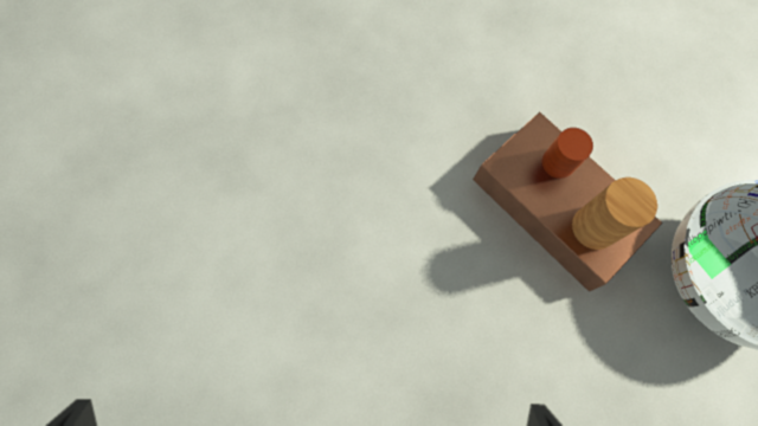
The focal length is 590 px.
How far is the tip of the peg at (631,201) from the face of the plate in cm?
4.2 centimeters
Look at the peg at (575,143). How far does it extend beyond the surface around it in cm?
2.5 centimeters
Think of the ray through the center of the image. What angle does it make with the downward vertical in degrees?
18°
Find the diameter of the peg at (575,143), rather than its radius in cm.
1.9 centimeters
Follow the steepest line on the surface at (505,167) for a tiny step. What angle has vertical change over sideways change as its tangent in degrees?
0°
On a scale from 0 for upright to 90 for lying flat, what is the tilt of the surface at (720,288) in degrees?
90°
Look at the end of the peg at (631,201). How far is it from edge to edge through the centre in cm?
2.5 centimeters
